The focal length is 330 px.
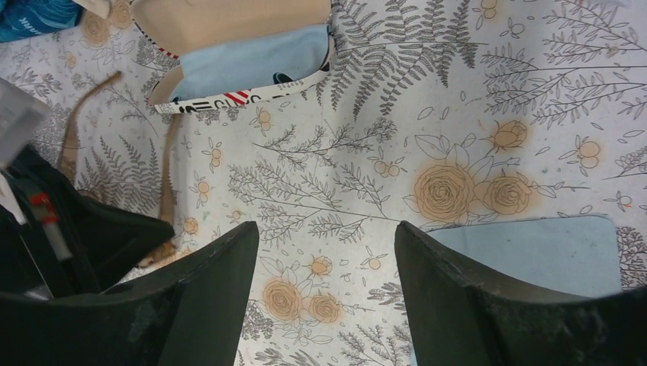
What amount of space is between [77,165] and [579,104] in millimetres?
472

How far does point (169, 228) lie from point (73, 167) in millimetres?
176

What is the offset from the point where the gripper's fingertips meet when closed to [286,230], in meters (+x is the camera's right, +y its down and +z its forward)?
(-0.034, 0.020, 0.137)

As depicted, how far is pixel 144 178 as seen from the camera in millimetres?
337

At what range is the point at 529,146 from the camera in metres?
0.210

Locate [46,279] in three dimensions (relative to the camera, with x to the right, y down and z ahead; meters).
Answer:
(-0.172, 0.057, 0.200)

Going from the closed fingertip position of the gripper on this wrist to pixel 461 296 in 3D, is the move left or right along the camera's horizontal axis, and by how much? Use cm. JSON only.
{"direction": "right", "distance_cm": 3.2}

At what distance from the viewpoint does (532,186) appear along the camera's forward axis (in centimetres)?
21.3

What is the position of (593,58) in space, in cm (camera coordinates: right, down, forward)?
(15.6, -7.5, 19.1)

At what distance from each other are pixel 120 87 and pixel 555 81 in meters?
0.372

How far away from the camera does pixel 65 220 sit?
0.668ft

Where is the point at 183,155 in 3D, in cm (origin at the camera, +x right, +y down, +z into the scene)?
(-13.7, -3.0, 31.4)

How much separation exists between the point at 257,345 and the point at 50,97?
358 millimetres

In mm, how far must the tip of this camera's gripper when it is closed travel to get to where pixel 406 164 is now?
113

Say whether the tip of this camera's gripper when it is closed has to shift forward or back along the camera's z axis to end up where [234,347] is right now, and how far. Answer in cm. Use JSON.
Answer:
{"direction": "back", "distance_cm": 3.3}

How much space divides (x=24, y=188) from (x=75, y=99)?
0.710ft

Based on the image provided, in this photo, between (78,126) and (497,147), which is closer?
(497,147)

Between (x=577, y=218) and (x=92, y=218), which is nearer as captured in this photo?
(x=577, y=218)

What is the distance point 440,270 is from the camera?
89 millimetres

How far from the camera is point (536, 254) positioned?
21.8 cm

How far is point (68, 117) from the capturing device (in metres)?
0.364

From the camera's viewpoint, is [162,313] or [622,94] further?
[622,94]

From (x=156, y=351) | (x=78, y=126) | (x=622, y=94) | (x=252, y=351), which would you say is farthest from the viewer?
(x=78, y=126)

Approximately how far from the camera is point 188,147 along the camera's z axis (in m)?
0.310

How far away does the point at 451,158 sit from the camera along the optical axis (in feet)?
0.749

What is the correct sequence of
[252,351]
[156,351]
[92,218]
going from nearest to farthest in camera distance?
[156,351], [92,218], [252,351]

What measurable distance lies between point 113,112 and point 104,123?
1.8cm
